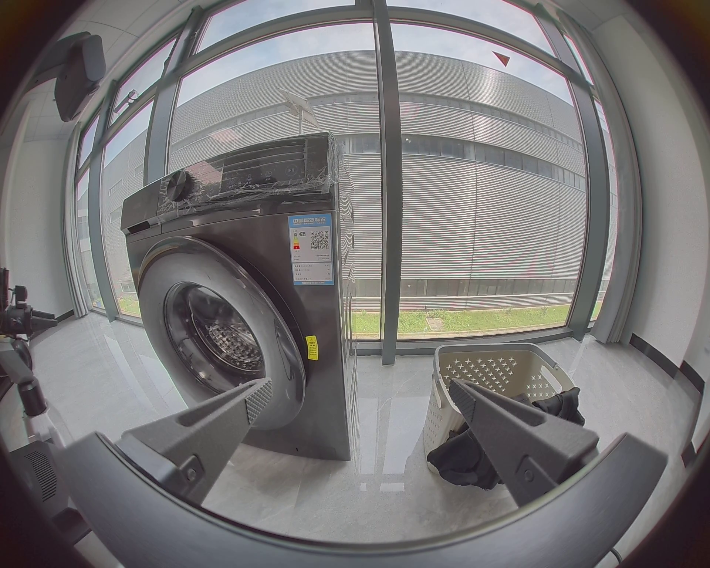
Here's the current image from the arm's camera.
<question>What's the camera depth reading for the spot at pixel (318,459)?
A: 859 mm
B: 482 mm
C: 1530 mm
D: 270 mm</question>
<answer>B</answer>
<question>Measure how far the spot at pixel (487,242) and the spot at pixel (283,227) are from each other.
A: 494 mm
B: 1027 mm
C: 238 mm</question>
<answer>B</answer>
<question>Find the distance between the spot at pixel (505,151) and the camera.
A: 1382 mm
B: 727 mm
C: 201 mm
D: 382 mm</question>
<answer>B</answer>
